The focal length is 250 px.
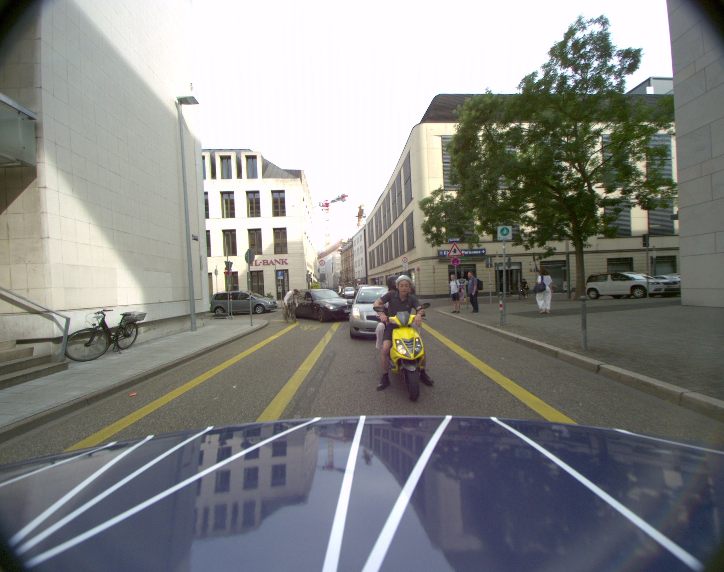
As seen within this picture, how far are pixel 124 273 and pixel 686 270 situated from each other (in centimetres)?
1762

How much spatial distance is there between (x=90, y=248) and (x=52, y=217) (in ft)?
3.06

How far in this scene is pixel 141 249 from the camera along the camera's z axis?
7.52 metres

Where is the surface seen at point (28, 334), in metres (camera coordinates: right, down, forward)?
(-6.68, 0.90, 5.06)

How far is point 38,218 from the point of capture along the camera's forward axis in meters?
5.07

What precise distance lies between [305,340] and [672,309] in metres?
12.6

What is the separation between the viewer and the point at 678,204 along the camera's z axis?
8.80m

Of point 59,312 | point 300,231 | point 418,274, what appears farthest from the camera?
point 418,274

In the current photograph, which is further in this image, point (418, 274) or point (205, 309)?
point (418, 274)

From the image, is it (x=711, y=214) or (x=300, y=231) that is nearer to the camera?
(x=711, y=214)

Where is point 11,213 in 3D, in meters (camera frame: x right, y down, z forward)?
(-6.96, -1.49, 5.02)

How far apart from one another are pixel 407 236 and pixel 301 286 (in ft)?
49.2

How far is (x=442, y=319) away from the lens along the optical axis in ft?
37.6

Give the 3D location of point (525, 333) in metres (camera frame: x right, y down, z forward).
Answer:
(4.59, 1.26, 7.20)

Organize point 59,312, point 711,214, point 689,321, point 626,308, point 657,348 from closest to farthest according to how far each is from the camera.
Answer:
point 657,348 < point 59,312 < point 689,321 < point 711,214 < point 626,308

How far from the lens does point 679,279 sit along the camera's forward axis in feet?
28.9

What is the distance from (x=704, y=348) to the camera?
15.8 feet

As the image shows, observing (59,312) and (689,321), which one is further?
(689,321)

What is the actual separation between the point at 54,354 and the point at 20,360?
546mm

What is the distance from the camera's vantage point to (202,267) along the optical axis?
35.1 ft

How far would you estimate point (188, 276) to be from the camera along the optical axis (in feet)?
30.7

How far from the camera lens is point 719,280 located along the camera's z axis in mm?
7883

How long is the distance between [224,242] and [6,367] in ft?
72.4
